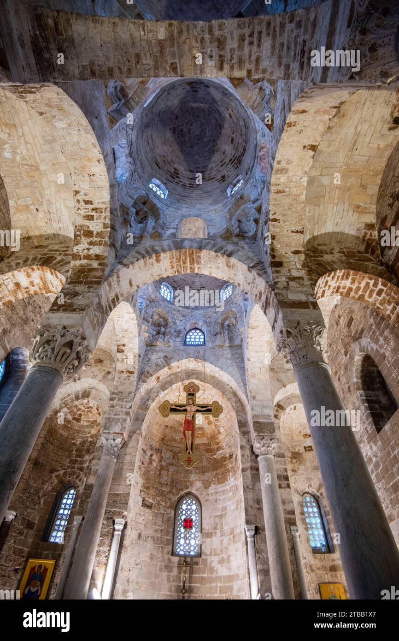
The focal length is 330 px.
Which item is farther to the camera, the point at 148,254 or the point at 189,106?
the point at 189,106

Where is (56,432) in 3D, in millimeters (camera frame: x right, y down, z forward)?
(-5027, 3942, 11523)

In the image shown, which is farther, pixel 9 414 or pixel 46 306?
pixel 46 306

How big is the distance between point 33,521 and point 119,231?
29.3ft

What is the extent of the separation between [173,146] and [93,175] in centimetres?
834

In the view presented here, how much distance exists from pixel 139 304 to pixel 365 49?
9787mm

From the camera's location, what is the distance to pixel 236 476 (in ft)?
35.9

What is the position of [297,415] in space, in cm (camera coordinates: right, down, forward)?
(353, 342, 1177)

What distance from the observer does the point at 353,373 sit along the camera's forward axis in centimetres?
834

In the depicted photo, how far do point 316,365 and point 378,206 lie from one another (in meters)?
4.89

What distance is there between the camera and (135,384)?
10.9 m

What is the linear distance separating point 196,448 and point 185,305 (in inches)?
230

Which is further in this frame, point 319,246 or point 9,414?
point 319,246

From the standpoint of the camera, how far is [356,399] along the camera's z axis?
8.02 meters

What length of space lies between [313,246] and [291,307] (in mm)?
2424

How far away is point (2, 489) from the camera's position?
165 inches

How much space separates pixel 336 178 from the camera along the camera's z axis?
762 centimetres

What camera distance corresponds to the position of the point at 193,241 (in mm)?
8836

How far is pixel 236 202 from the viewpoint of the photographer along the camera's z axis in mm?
10023

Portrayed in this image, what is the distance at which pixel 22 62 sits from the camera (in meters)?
4.70

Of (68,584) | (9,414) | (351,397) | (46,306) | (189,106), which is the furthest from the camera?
(189,106)

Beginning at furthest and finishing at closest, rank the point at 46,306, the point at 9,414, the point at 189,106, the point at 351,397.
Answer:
1. the point at 189,106
2. the point at 46,306
3. the point at 351,397
4. the point at 9,414

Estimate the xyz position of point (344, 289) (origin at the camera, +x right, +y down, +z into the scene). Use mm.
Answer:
(3420, -721, 7715)
